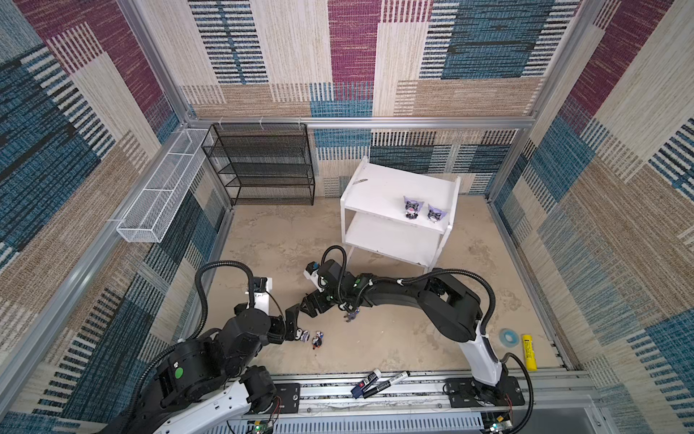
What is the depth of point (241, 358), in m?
0.470
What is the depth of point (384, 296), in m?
0.640
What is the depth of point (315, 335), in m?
0.852
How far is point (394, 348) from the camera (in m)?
0.836
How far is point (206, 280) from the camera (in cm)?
103.2
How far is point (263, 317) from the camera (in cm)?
48.9
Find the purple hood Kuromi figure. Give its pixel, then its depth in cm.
(434, 215), 68.0 cm
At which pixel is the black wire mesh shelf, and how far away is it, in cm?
(259, 168), 114.0 cm
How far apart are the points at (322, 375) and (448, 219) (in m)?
0.578
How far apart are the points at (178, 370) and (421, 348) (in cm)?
64.9
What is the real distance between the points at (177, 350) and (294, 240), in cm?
66.3
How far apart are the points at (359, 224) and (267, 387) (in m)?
0.531
